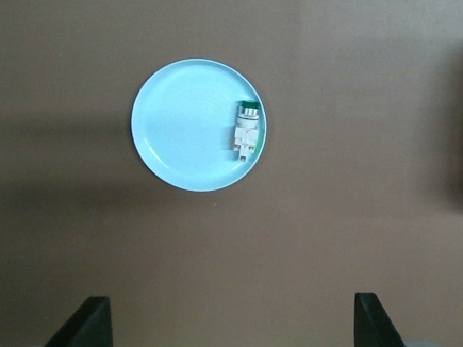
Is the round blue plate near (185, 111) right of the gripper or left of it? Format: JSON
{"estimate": "left"}

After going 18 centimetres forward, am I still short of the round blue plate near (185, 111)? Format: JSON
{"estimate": true}

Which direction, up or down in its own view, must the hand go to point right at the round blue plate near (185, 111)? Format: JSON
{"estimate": "up"}

